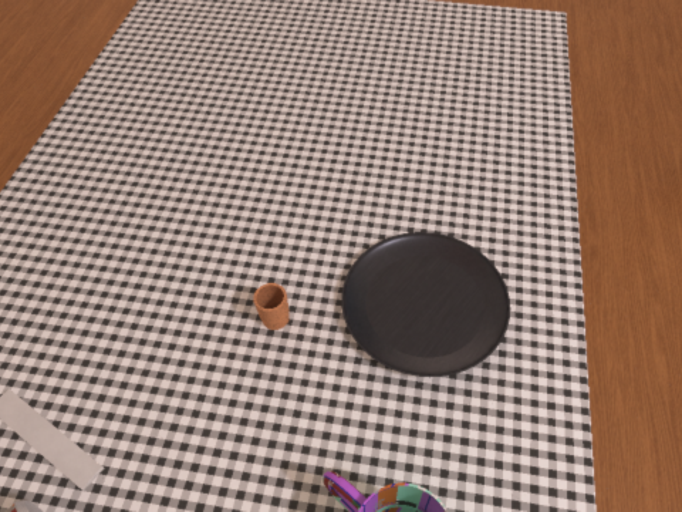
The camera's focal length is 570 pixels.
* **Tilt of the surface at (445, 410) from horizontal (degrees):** 0
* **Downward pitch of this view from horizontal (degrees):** 54
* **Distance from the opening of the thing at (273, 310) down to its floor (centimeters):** 4
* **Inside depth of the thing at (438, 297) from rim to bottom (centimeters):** 1
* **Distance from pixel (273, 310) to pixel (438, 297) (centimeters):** 17
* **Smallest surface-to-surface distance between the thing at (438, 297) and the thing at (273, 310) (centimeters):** 5
